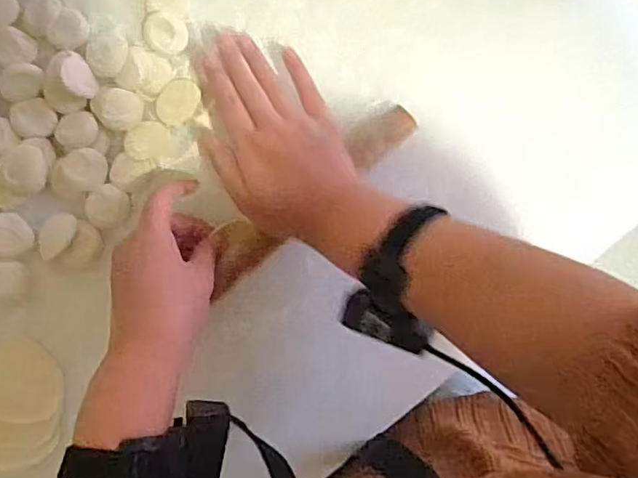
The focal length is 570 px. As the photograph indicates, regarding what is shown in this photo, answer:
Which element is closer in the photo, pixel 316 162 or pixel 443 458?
pixel 316 162

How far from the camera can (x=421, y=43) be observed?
1.655 feet

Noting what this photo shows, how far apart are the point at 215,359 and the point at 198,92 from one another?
239 millimetres

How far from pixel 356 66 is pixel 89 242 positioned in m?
0.290

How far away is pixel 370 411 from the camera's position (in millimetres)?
552

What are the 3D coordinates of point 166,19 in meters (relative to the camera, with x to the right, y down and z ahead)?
(-0.138, -0.200, 0.483)

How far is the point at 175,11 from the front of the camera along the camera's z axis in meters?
0.484

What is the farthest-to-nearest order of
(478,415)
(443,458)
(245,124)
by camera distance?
1. (478,415)
2. (443,458)
3. (245,124)

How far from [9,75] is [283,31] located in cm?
25.2

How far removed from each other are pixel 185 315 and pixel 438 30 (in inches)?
13.00

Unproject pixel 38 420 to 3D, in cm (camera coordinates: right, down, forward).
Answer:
(-25.7, 16.3, 53.2)

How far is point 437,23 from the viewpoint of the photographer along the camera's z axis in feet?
1.640

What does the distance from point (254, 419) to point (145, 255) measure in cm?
19.0

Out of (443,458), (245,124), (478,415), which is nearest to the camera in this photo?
(245,124)

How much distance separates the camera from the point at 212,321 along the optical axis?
513mm

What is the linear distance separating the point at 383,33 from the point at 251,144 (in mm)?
169

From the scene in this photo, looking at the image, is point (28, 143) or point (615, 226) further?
point (615, 226)

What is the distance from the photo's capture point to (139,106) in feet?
1.605

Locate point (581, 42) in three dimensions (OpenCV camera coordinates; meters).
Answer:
(0.245, -0.185, 0.526)

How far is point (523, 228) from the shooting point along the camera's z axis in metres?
0.535

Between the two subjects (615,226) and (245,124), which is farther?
(615,226)

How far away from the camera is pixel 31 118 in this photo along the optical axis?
0.486 meters

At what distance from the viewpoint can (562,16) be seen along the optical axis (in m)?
0.511
